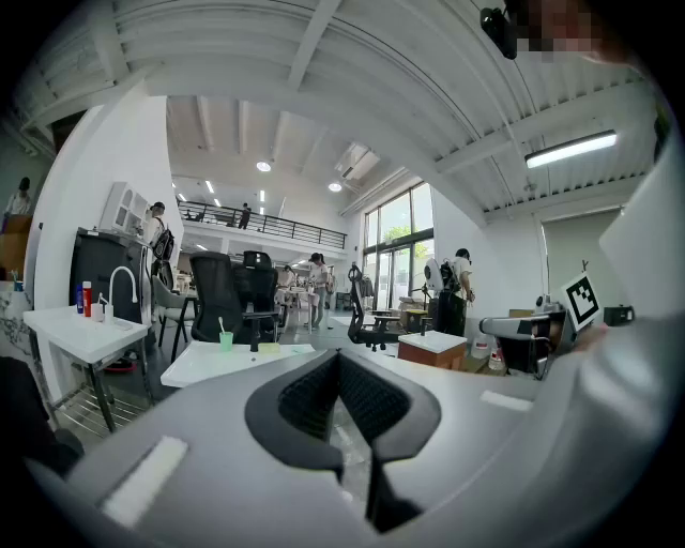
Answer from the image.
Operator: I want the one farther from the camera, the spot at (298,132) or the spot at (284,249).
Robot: spot at (284,249)
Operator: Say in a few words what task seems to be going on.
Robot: Possibly practising household chores at mock stations
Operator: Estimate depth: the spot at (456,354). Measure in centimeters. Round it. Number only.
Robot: 118
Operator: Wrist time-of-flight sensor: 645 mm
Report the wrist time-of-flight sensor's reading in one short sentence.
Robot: The wrist time-of-flight sensor reads 645 mm.
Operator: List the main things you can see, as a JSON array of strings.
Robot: ["office chairs", "people", "green cup", "white tables", "curved faucet", "red bottle", "blue tube", "railing", "large windows", "ceiling lights", "black-and-white square marker", "gripper"]
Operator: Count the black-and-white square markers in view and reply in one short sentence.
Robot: There is one black-and-white square marker.
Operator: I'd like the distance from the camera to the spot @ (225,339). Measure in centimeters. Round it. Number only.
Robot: 69
